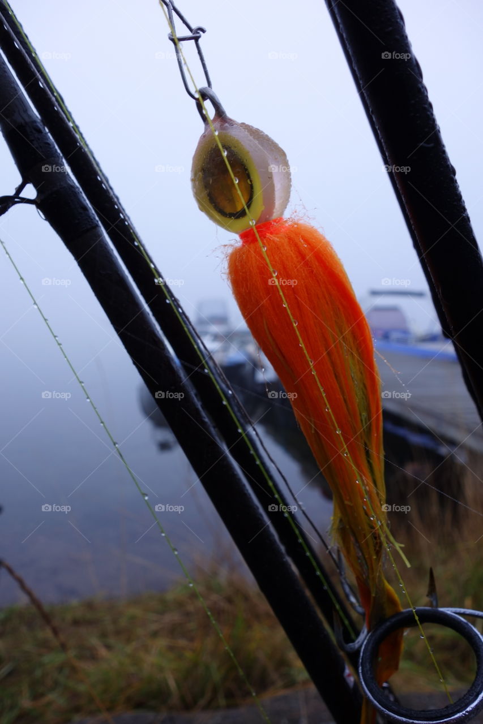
Operator: Find the true width of the lure head with eye at <248, 173>. In mm, please. Leave out the unit.
Robot: 22
Operator: Give me the range from the camera to the fishing fly lure at <309, 344>. In mm, please. Leave out the unit.
Robot: 182
Operator: How long is it, the fishing fly lure at <309, 344>, in mm? Leave out the unit.
Robot: 140
Operator: What distance is the lure head with eye at <248, 173> from the camera at, in mm? Leave out the unit.
Robot: 168
